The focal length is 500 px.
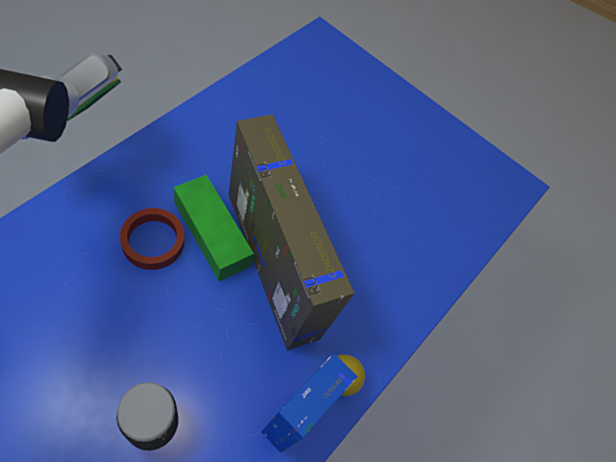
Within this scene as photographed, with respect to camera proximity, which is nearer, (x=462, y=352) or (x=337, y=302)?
(x=337, y=302)

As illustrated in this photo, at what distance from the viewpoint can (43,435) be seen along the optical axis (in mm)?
632

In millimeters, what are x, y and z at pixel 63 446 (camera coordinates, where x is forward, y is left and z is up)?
(631, 317, -279)

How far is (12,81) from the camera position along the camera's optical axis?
45.1cm

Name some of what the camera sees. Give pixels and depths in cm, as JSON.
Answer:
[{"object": "block", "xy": [213, 227], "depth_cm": 77.1}, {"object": "box", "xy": [309, 403], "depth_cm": 55.8}, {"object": "jar", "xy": [147, 416], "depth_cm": 58.1}]

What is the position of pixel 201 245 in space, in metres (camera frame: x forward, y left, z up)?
(0.785, 0.168, -0.024)

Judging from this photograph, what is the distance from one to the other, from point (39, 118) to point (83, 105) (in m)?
0.285

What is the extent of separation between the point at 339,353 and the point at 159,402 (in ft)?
0.937

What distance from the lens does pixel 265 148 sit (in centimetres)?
68.2

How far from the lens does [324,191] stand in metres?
0.905

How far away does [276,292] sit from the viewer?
2.371 feet

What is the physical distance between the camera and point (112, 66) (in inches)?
24.09

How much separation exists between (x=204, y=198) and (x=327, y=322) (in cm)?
28.0

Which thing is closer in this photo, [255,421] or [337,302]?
[337,302]

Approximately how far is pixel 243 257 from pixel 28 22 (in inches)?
72.39

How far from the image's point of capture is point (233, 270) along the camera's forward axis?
2.550ft

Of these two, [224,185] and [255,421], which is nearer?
[255,421]

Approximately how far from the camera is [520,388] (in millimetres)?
1649
